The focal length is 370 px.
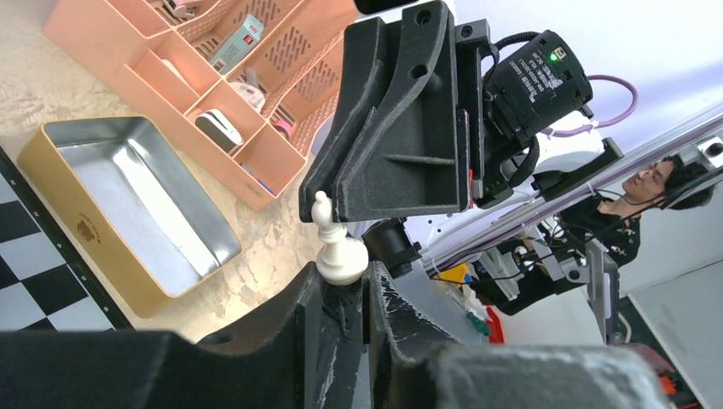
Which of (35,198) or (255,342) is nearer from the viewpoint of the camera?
(255,342)

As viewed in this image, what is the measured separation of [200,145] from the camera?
484mm

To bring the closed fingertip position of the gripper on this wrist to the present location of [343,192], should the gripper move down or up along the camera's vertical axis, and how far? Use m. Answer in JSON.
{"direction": "up", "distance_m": 0.030}

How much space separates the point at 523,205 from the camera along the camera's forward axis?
0.82 meters

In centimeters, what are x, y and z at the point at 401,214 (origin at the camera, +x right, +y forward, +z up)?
(1.4, 14.7, -0.2)

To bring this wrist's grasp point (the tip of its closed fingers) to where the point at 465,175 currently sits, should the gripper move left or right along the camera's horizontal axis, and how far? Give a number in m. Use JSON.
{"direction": "right", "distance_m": 0.056}

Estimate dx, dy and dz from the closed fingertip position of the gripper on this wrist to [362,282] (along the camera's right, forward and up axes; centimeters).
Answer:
(0.6, -2.4, 0.0)

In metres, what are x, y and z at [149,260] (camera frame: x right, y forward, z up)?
(-0.221, 0.371, -0.053)

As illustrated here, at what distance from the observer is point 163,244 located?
0.39 m

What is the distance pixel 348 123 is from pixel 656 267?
311.6cm

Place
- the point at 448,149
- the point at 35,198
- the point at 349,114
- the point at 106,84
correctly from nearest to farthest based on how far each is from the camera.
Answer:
1. the point at 349,114
2. the point at 448,149
3. the point at 35,198
4. the point at 106,84

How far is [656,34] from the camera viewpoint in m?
0.63

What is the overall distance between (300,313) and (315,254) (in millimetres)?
529

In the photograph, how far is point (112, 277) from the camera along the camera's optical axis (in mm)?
328

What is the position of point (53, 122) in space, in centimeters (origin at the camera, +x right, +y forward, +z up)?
(-27.3, 31.5, 7.5)

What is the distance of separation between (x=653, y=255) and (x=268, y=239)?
9.344 ft

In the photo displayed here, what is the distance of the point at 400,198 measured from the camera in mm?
153

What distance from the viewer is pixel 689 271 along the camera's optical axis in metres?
2.48

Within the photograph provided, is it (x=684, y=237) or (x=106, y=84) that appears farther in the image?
(x=684, y=237)

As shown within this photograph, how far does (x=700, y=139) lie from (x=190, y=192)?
0.88 metres

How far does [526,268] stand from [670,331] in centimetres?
174.4

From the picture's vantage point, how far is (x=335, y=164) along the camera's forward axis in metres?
0.13

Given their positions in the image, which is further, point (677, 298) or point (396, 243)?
point (677, 298)

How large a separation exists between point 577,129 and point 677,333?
2.80 m

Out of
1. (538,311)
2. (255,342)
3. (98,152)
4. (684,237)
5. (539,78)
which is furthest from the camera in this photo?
(538,311)

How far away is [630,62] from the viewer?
65.8 centimetres

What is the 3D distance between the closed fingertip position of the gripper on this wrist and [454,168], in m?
0.07
